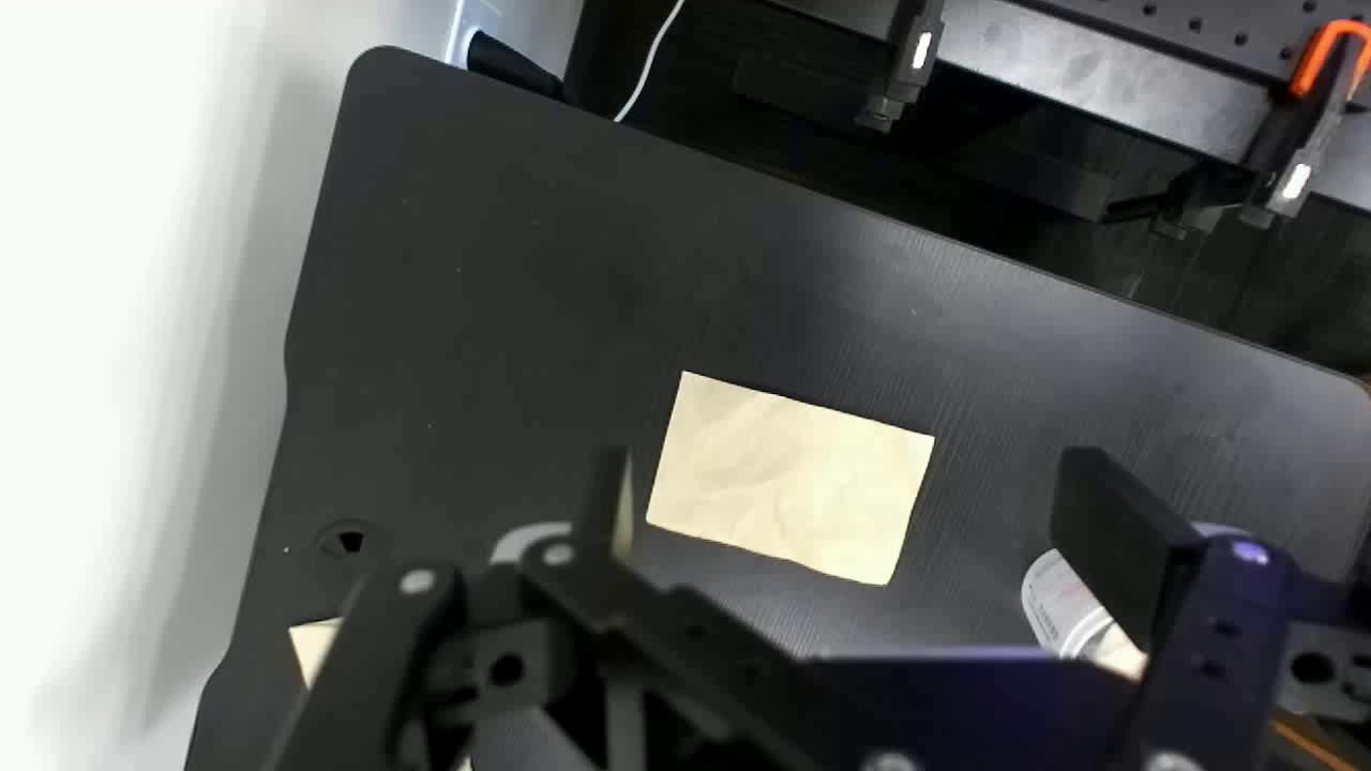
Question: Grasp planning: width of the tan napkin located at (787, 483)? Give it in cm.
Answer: Probably around 10.5 centimetres.

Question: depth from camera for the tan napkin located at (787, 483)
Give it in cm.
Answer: That's 51.5 centimetres.

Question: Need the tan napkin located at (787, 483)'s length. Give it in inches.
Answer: Looks like 6.5 inches.

